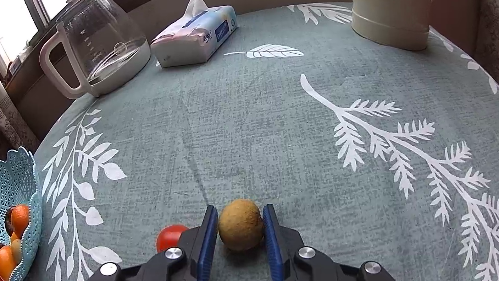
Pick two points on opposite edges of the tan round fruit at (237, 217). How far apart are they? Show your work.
Physical size ≈ 2.7 cm
Endpoints: (232, 201), (247, 249)
Size in the image = √((247 - 232)² + (249 - 201)²) = 50 px
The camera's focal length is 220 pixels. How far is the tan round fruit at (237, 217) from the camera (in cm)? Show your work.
Distance from the camera = focal length × physical size / size in the image = 220 × 2.7 / 50 = 11.9 cm
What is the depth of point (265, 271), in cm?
10.7
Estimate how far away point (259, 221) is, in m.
0.113
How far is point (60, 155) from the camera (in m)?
0.249
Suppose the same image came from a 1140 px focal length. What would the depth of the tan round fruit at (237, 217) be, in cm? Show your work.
Distance from the camera = focal length × physical size / size in the image = 1140 × 2.7 / 50 = 61.6 cm
